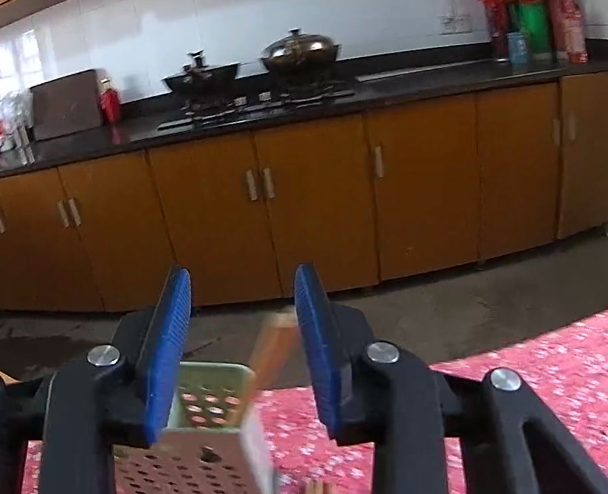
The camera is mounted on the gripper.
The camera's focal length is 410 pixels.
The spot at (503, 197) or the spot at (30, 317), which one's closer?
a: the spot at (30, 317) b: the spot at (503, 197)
b
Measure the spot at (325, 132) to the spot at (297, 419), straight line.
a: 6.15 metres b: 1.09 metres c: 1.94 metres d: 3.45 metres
b
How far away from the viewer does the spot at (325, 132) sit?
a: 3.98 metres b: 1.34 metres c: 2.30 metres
b
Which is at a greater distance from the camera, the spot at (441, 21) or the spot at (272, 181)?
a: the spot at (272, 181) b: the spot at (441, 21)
b
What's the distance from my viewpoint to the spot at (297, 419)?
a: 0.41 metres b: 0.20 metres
a
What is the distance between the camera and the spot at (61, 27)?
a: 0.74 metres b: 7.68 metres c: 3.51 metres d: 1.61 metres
d
